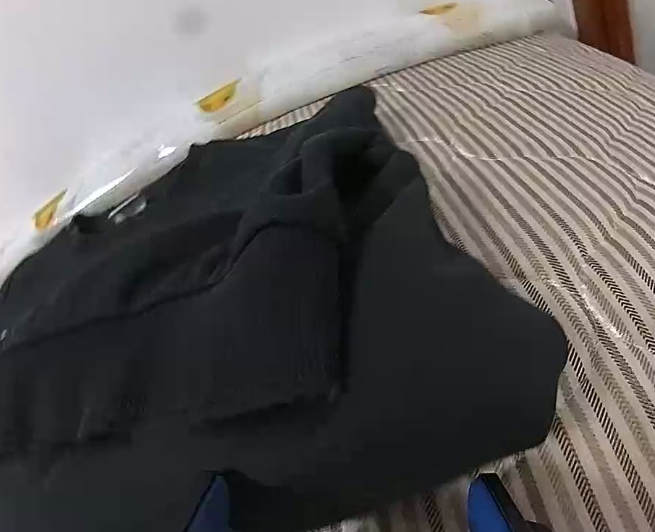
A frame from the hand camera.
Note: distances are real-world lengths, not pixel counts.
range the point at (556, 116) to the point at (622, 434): 21.7 cm
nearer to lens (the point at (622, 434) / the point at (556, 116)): the point at (622, 434)
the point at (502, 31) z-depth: 38.5 cm
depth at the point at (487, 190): 21.8 cm
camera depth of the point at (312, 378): 11.7 cm
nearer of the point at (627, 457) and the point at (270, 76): the point at (627, 457)
